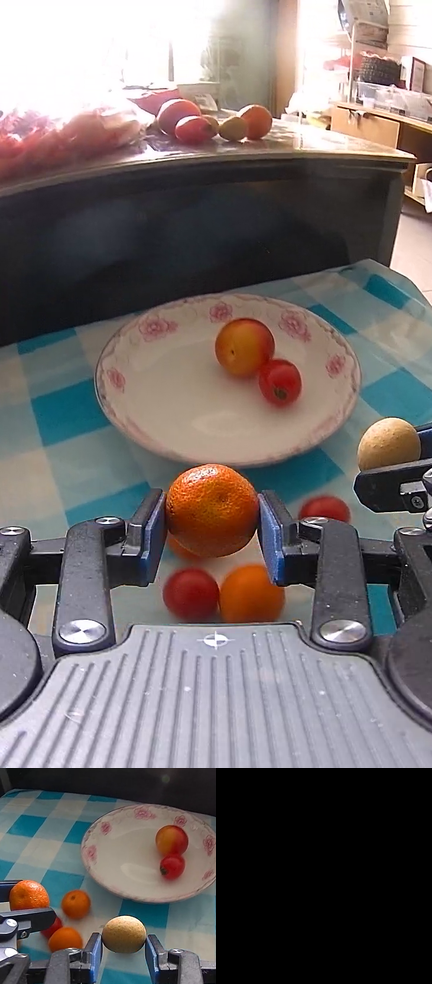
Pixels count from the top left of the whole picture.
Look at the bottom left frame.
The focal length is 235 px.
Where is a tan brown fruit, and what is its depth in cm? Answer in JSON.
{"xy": [123, 934], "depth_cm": 13.2}
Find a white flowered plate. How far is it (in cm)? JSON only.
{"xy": [120, 868], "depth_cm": 28.8}
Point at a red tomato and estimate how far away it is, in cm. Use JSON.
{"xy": [172, 866], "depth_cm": 25.7}
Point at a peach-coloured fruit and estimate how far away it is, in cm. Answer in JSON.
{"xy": [171, 839], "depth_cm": 27.1}
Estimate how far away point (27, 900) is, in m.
0.161
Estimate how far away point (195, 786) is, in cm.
32.6
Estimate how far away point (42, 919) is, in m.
0.153
